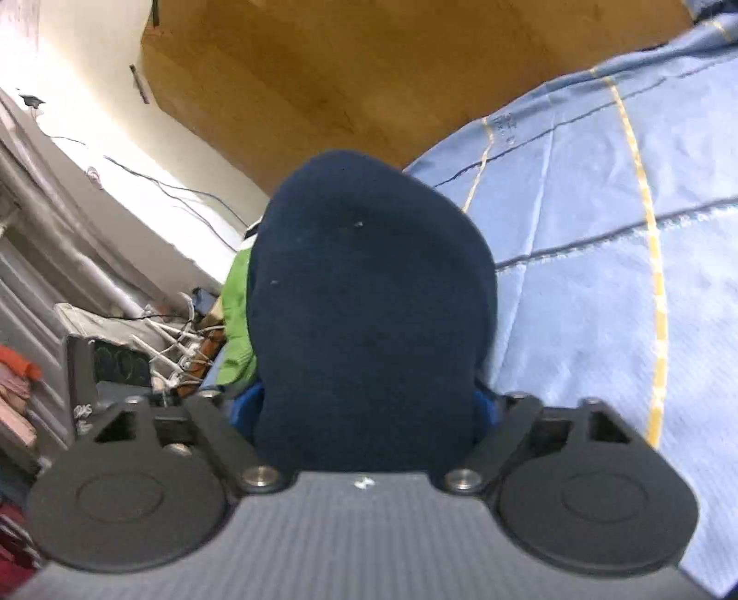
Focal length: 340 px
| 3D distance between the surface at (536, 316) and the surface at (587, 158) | 5.6 inches |
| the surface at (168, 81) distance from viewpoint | 20.3 inches |
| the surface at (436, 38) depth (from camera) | 12.9 inches |
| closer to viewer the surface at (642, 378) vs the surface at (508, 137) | The surface at (642, 378) |
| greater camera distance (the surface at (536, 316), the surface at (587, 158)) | The surface at (587, 158) |
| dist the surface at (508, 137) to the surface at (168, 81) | 25.0 inches |
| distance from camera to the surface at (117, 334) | 27.1 inches |
